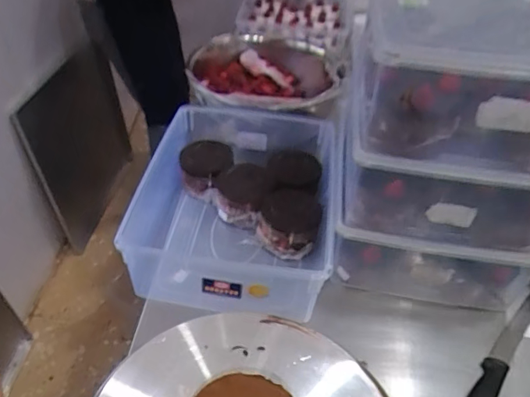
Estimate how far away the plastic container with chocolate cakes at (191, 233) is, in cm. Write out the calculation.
Endpoints: (116, 233), (334, 233)
Actual size ≈ 36.1 cm
Size in the image = 334 - 116 = 218 px
Focal length ≈ 460 px
Distance from the camera = focal length × actual size / size in the image = 460 × 36.1 / 218 = 76.2 cm
